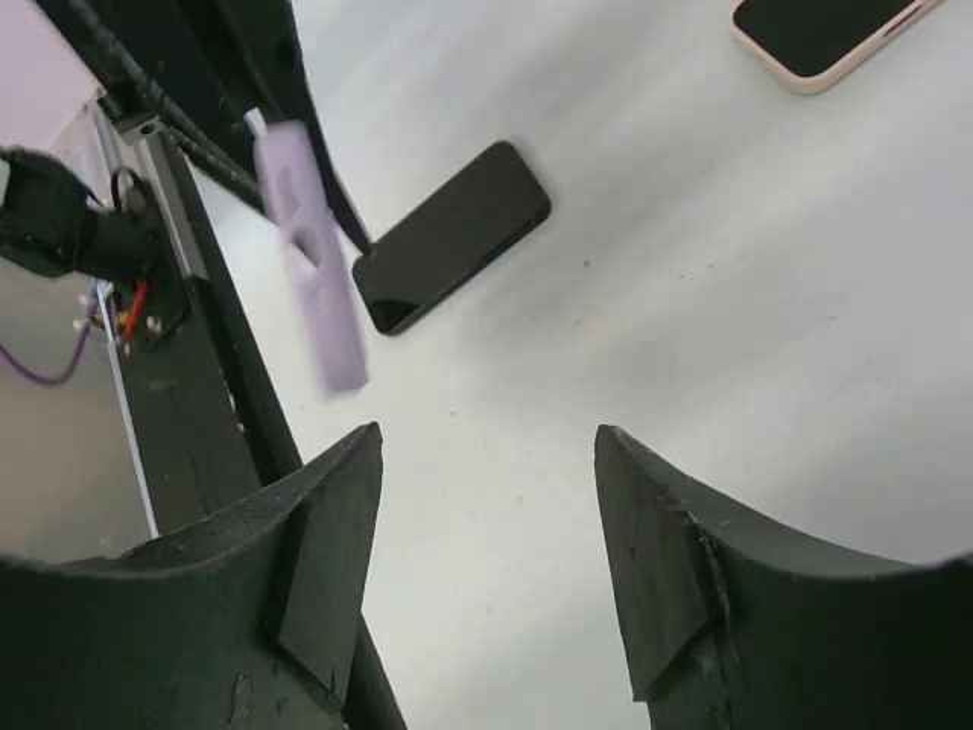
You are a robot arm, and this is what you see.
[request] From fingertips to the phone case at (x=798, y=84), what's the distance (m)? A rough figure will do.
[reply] 0.28 m
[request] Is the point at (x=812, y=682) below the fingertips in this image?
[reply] yes
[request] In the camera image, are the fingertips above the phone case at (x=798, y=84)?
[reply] no
